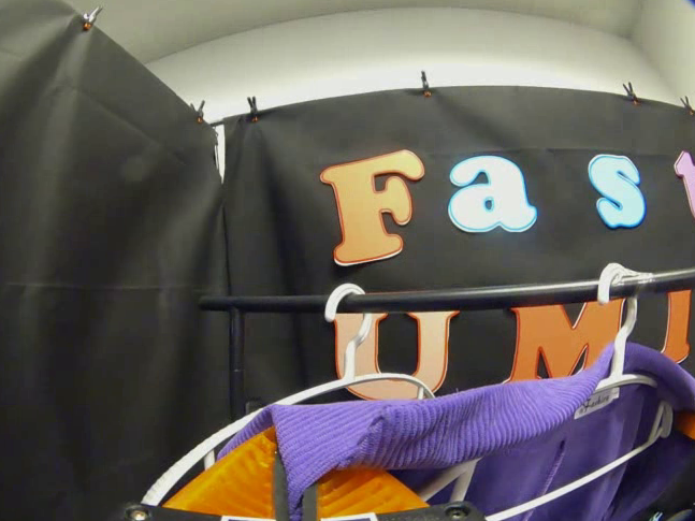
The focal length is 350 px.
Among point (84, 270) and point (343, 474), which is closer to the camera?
point (343, 474)

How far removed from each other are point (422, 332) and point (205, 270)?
55.6cm

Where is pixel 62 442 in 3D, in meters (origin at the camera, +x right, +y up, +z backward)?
(-0.390, -0.301, -0.293)

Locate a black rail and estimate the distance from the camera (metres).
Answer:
(501, 299), 0.233 metres

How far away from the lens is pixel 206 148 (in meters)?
0.964

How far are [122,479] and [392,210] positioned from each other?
0.883m

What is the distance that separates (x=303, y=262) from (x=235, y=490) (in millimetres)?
800

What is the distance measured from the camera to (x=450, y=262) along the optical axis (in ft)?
2.601

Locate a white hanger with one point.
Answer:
[624, 377]

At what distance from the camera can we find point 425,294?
261mm

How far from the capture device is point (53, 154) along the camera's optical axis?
36.9cm

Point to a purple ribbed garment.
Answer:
(468, 425)

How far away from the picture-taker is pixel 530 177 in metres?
0.806

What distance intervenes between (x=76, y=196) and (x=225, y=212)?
54.7 cm

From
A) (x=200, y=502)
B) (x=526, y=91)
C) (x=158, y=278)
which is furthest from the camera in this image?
(x=526, y=91)

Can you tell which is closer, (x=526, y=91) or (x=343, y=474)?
(x=343, y=474)

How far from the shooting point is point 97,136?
47.9 cm

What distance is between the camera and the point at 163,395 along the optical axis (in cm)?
54.6

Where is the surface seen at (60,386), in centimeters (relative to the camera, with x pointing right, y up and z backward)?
(-39.4, -20.6, -32.5)

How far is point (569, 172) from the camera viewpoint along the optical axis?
79.3 cm
